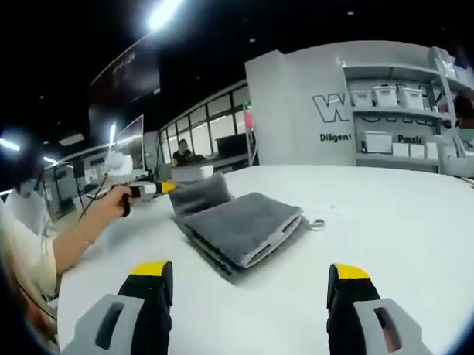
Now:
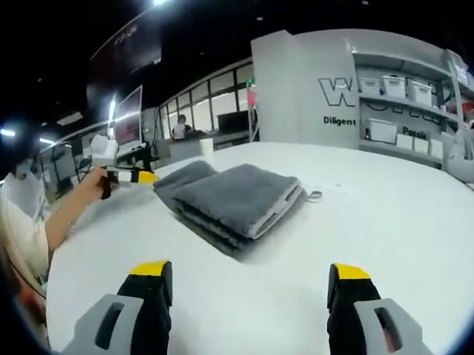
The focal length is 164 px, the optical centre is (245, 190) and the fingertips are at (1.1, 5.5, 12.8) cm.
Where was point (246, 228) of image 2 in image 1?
[238, 257]
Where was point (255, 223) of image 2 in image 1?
[247, 253]
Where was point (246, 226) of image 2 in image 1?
[238, 256]
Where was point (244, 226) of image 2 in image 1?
[237, 256]
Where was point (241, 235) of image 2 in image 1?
[234, 263]
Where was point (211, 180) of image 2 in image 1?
[217, 209]
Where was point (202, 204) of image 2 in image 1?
[206, 233]
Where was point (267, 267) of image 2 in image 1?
[265, 292]
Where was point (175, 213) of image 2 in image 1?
[188, 239]
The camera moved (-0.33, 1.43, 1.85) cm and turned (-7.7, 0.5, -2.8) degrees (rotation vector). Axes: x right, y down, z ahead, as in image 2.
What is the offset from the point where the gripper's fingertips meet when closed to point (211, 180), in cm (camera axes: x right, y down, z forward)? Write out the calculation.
Match in image 1: (217, 209)
Lens distortion: small
Without the rotation = (217, 209) rotated by (7.7, -0.5, 2.8) degrees = (215, 185)
Shift in y = 185 - 180 = 5 px, too small to triangulate
Depth by eye ≈ 27.1 cm
Right of the camera = (x - centre x) * depth / focal length = (211 - 245) * 27.1 / 164 = -5.6 cm
Down from the camera = (y - centre y) * depth / focal length = (180 - 190) * 27.1 / 164 = -1.7 cm
From the fingertips = (right, down, depth) - fingertips = (-5.6, -1.7, 27.1) - (1.1, 5.5, 12.8) = (-6.7, -7.2, 14.3) cm
Between the fingers? no
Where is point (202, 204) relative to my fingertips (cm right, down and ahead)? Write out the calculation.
Match in image 1: (206, 233)
Lens distortion: small
Without the rotation = (206, 233) rotated by (7.7, -0.5, 2.8) degrees = (204, 208)
Shift in y = 208 - 204 = 4 px, too small to triangulate
Depth by eye ≈ 21.6 cm
Right of the camera = (x - centre x) * depth / focal length = (202 - 245) * 21.6 / 164 = -5.7 cm
Down from the camera = (y - centre y) * depth / focal length = (204 - 190) * 21.6 / 164 = 1.8 cm
From the fingertips = (right, down, depth) - fingertips = (-5.7, 1.8, 21.6) - (1.1, 5.5, 12.8) = (-6.8, -3.7, 8.8) cm
Between the fingers? no
